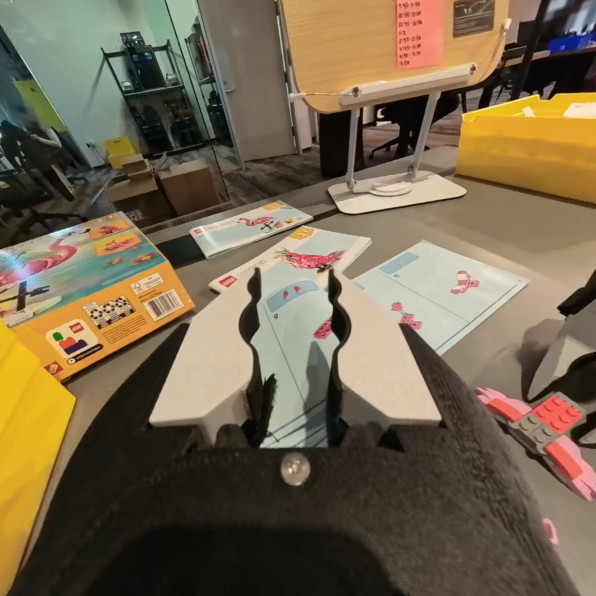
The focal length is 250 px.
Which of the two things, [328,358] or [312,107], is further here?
[312,107]

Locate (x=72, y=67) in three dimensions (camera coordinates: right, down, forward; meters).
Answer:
(-3.737, -3.825, 4.144)

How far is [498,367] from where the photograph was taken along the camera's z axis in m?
0.20

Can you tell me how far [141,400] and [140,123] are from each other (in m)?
6.51

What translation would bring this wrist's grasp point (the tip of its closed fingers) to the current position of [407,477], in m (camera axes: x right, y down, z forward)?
(0.021, 0.050, -0.103)

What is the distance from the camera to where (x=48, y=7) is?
3743 millimetres

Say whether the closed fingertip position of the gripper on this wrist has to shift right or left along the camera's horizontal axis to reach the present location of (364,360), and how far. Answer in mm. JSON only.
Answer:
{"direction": "right", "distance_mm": 21}

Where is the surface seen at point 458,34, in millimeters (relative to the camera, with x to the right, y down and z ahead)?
(238, -389, 370)

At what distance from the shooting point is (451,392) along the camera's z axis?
2.74 inches

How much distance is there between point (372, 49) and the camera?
13.89 inches

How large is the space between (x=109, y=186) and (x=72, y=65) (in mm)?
3542

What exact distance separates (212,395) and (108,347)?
0.798 feet

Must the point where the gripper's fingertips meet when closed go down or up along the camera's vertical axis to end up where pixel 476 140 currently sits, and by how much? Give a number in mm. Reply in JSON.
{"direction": "up", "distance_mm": 271}

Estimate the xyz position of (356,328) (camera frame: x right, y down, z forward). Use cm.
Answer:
(2.2, 1.1, 9.2)

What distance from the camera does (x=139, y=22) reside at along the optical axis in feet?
13.48

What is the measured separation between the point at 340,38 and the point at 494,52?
25.6 cm

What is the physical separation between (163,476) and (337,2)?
510mm

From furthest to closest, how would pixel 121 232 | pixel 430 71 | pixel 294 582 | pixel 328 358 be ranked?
pixel 430 71 → pixel 121 232 → pixel 328 358 → pixel 294 582

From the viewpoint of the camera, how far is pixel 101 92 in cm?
439.7

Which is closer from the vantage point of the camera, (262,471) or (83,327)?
(262,471)

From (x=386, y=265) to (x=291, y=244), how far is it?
145mm

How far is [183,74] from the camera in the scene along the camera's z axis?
14.044ft

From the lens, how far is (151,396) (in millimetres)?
68

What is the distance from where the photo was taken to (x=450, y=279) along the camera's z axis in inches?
10.99

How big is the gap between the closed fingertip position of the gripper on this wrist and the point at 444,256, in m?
0.24

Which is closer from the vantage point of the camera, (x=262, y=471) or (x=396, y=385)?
(x=262, y=471)

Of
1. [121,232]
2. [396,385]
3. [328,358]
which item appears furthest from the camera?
[121,232]
